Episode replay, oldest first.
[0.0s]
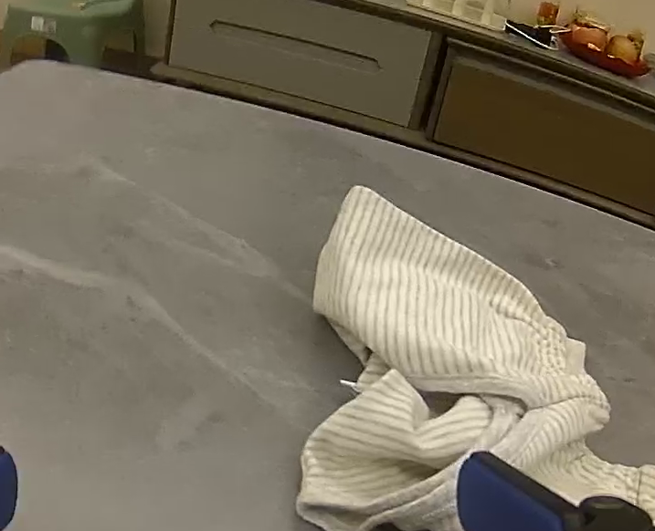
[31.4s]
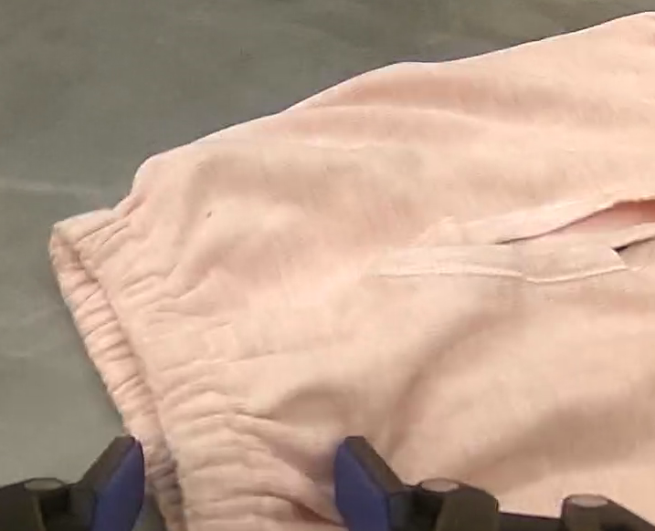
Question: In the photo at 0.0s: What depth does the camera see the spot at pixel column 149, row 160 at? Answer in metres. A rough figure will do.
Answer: About 0.51 m

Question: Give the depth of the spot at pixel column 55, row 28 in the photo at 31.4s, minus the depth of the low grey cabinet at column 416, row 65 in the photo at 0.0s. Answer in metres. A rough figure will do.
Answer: -1.10 m

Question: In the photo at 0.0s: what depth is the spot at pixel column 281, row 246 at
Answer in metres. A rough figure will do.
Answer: About 0.45 m

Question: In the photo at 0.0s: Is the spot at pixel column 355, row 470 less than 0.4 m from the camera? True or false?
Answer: True

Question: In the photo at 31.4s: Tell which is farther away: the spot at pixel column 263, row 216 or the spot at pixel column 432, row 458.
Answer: The spot at pixel column 263, row 216

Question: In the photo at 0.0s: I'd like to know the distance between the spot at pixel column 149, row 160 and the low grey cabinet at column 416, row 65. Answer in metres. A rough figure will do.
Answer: About 1.04 m

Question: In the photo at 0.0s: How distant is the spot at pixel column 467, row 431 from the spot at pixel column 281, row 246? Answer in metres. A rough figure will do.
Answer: About 0.20 m

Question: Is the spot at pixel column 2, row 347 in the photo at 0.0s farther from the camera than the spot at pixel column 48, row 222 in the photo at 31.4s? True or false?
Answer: True

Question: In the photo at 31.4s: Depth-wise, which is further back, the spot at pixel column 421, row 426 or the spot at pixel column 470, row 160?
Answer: The spot at pixel column 470, row 160

